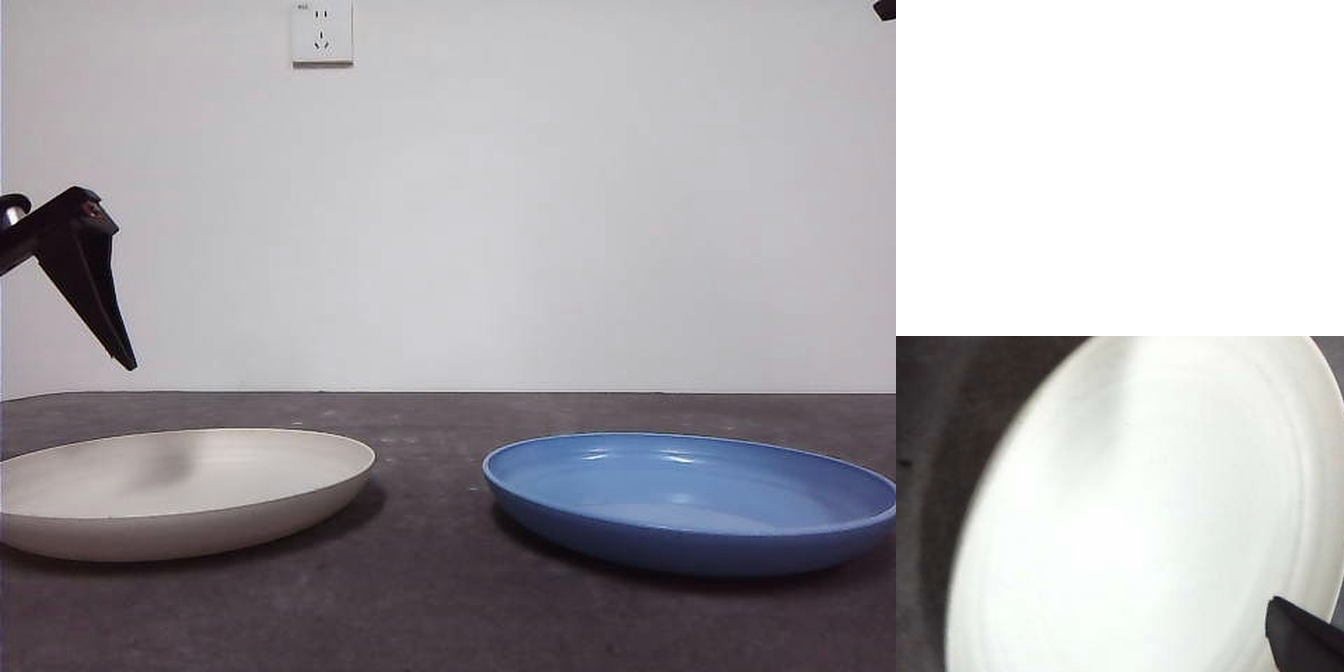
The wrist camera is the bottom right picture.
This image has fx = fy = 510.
Relative to the gripper, the white plate at (1161, 525) is on the right.
The approach-axis offset between the TCP and the white plate at (1161, 525) is 8 cm.
